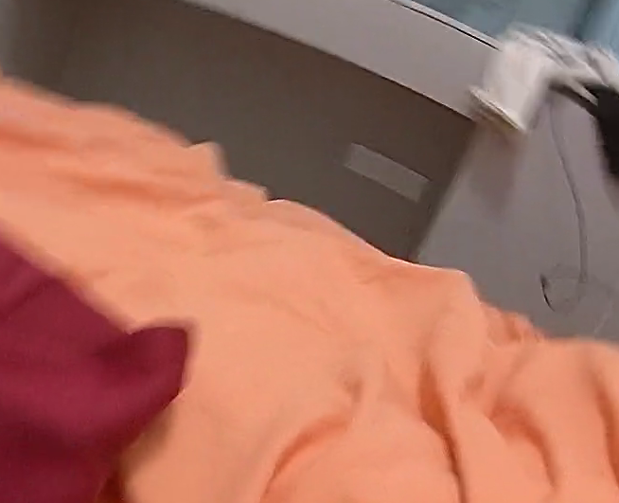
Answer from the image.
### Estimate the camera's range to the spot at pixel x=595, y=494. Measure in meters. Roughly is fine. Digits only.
0.3

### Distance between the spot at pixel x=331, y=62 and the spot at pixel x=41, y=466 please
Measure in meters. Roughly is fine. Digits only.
2.1

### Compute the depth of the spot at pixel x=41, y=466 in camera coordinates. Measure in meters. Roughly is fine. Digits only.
0.2

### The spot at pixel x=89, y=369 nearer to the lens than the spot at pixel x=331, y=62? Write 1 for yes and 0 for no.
1

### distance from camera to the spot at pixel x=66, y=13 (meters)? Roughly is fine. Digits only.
2.2

